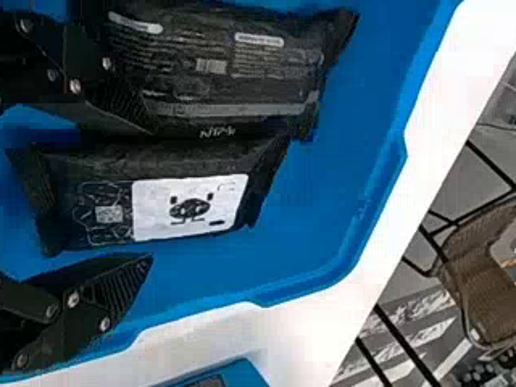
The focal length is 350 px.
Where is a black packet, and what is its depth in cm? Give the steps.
Position in the image: (121, 192)
Edges: (32, 202), (271, 183)
Size in pixels = sqrt((271 - 32)**2 + (202 - 183)**2) = 240 px
Physical size ~ 13.8 cm
Depth = focal length * physical size / size in pixels = 350 * 13.8 / 240 = 20.1 cm
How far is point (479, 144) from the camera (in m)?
1.861
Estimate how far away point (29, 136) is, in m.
0.179
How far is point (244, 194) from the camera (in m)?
0.229
